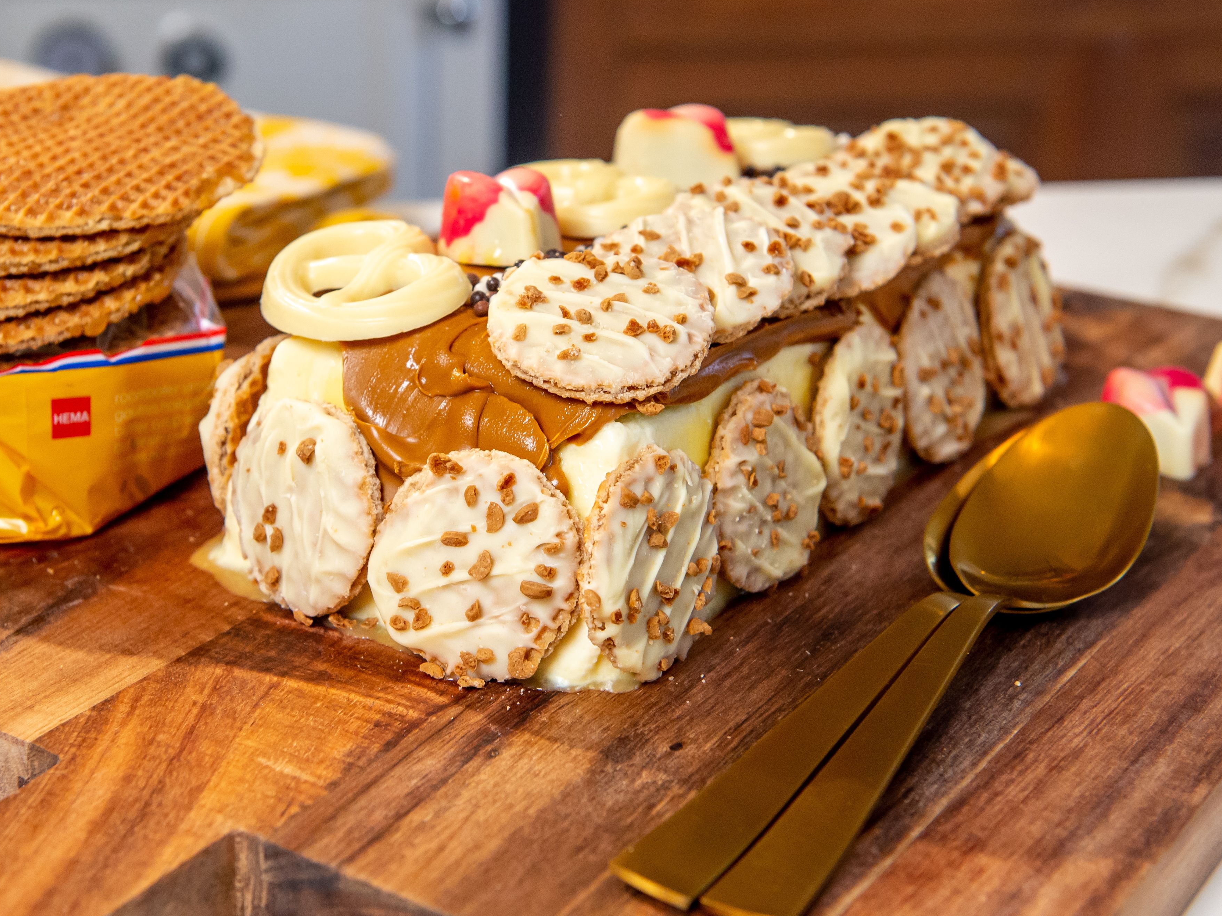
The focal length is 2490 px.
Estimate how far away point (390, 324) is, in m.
0.579
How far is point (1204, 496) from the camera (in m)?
0.674
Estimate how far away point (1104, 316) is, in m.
0.803
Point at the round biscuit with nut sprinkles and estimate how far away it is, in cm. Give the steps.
Pixel: (649, 562)
Opposite edges: (637, 677), (659, 447)
Apparent size = sqrt((659 - 637)**2 + (677 - 447)**2) = 231 px
Physical size ~ 5.2 cm
Depth = focal length * physical size / apparent size = 2490 * 5.2 / 231 = 56.1 cm
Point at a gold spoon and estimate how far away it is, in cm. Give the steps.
Pixel: (801, 736)
Opposite edges: (653, 894), (1098, 413)
Apparent size = sqrt((1098 - 653)**2 + (894 - 413)**2) = 655 px
Physical size ~ 13.7 cm
Depth = focal length * physical size / apparent size = 2490 * 13.7 / 655 = 52.1 cm
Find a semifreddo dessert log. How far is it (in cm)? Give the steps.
Pixel: (634, 384)
Opposite edges: (203, 548), (1037, 247)
Apparent size = sqrt((1037 - 203)**2 + (548 - 247)**2) = 887 px
Physical size ~ 21.0 cm
Depth = focal length * physical size / apparent size = 2490 * 21.0 / 887 = 59.0 cm
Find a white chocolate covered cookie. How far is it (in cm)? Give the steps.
Pixel: (477, 566)
Opposite edges: (477, 450), (477, 686)
Apparent size = 686 - 450 = 236 px
Physical size ~ 5.3 cm
Depth = focal length * physical size / apparent size = 2490 * 5.3 / 236 = 55.9 cm
